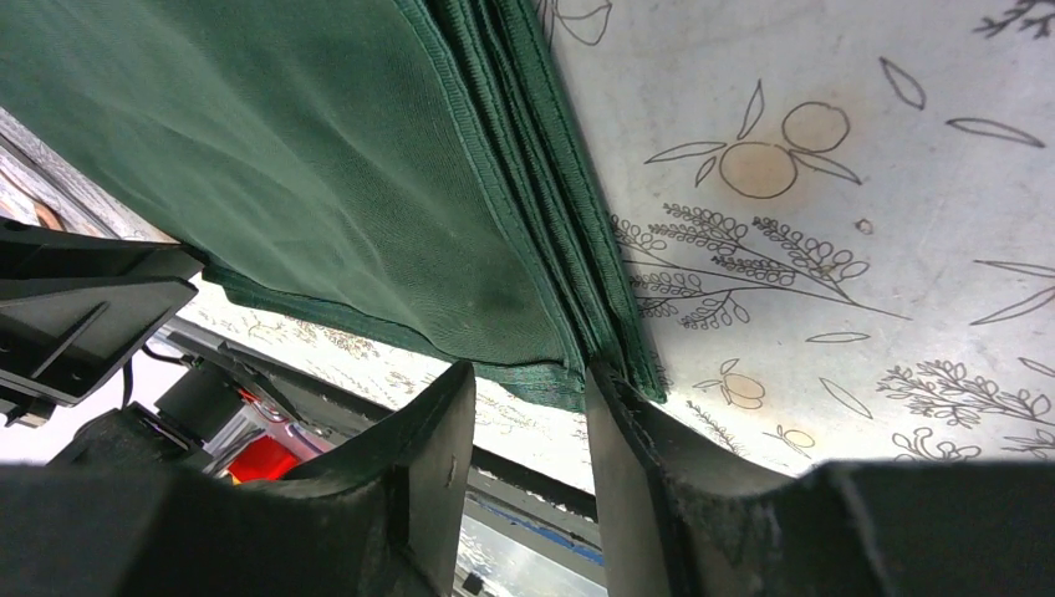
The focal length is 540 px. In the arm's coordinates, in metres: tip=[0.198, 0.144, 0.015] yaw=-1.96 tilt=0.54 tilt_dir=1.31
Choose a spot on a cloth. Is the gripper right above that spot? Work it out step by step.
Cloth: at (331, 137)
Where the gripper would land: (547, 344)
Error right in the picture ≈ -0.061 m
Error up in the picture ≈ 0.049 m
Picture right, in the arm's axes = (cos(yaw), sin(yaw)) = (cos(-1.96), sin(-1.96)) = (-0.379, -0.925)
Picture up, in the arm's axes = (-sin(yaw), cos(yaw)) = (0.925, -0.379)
Move = error right * picture right + error up * picture up = -0.061 * (-0.379, -0.925) + 0.049 * (0.925, -0.379) = (0.068, 0.038) m
Goal = tip + move = (0.198, 0.144) + (0.068, 0.038) = (0.266, 0.182) m
Distance to move = sqrt(0.068^2 + 0.038^2) = 0.078 m
Lined up (within 0.02 m)? 0.078 >= 0.02, so no
